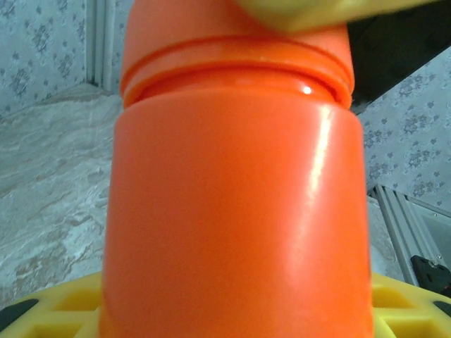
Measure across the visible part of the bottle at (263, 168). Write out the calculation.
True size ≈ 5.4 cm
Endpoints: (113, 156), (363, 177)
Size in pixels = √((363 - 113)² + (177 - 156)²) = 251 px
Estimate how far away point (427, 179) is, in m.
0.638
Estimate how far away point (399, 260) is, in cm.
48.6
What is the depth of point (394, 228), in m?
0.549
